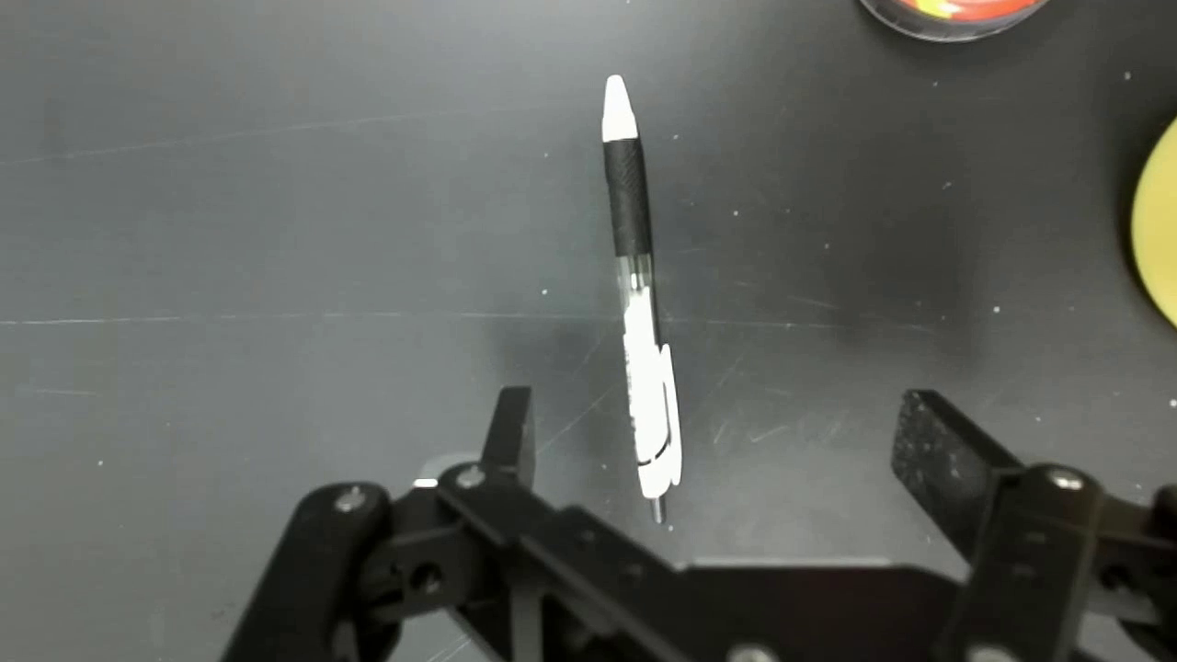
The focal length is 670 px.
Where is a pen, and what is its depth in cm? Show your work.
Pixel: (647, 355)
Endpoints: (618, 76), (664, 517)
Span in pixels = sqrt((664 - 618)**2 + (517 - 76)**2) = 443 px
Physical span ~ 14.2 cm
Distance = focal length * physical span / span in pixels = 670 * 14.2 / 443 = 21.5 cm
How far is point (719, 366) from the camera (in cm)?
21.5
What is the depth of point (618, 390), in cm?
22.1
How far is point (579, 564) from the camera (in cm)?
8.7
